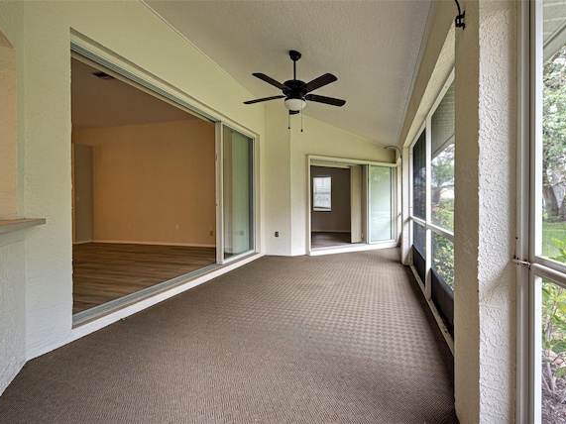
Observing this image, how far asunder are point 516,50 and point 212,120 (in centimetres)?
370

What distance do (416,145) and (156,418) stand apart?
14.1 feet

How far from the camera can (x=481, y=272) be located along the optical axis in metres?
1.04

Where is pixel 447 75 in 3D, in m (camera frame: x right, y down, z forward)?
(1.31, -1.08, 2.13)

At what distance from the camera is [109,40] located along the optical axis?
7.65 ft

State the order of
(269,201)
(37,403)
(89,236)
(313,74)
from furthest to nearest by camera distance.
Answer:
1. (89,236)
2. (269,201)
3. (313,74)
4. (37,403)

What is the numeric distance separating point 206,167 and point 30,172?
14.7 ft

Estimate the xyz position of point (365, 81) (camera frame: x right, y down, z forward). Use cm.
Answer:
(103, -162, 340)

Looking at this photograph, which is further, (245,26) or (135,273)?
(135,273)

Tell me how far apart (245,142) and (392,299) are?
3645mm

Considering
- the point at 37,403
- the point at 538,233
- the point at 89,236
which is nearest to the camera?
the point at 538,233

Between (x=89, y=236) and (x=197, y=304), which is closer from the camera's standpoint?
(x=197, y=304)

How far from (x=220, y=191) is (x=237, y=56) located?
1825 millimetres

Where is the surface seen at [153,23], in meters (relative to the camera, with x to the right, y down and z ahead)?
(-1.29, -1.89, 2.81)

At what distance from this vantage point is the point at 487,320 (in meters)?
1.03

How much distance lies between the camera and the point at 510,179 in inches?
40.1

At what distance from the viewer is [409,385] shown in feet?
4.89

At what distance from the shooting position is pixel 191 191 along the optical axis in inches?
252

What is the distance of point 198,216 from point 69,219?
4.28 metres

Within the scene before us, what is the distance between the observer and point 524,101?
0.99m

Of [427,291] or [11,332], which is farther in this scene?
[427,291]

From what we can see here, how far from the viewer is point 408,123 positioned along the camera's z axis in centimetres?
365

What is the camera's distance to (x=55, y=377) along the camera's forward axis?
1.66 m
